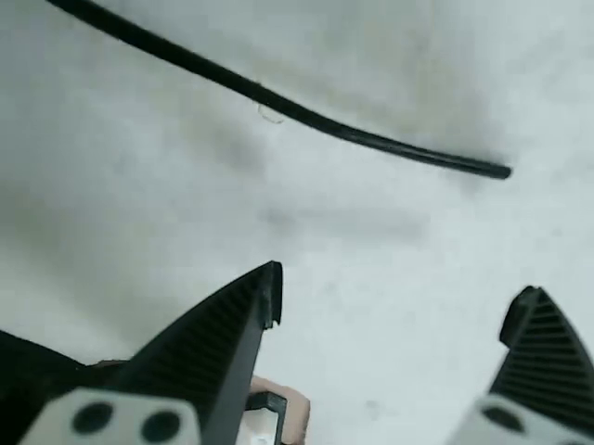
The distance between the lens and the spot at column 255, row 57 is 107 mm.
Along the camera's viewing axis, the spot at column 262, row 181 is 133 mm out.
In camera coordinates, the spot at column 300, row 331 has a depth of 185 mm.
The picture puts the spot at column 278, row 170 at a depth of 129 mm.
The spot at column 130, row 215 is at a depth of 148 mm.
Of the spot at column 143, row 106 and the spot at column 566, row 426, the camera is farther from the spot at column 143, row 106.
